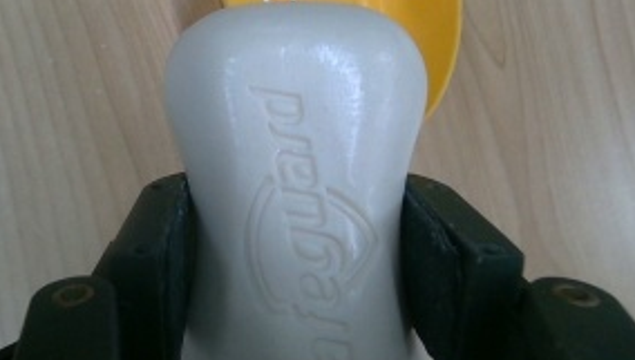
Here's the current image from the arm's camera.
If I drew a straight line from the spot at 182,215 to the spot at 271,336, how long would it be, in mm? Just the number.
25
At what distance from the camera does the spot at 537,150 appear, in mm? Just the number.
225
How far into the scene is the spot at 209,27, counting from the camera, in mm? Just the number.
81
Please compute the straight-line distance between the spot at 537,150 and the spot at 282,72. Measure in mm. Just the number.
177
How far is the spot at 209,27 located from the spot at 354,52, in mm? Just the number.
25
Identify the one closer to the camera: the spot at 144,148 or the spot at 182,215.
spot at 182,215
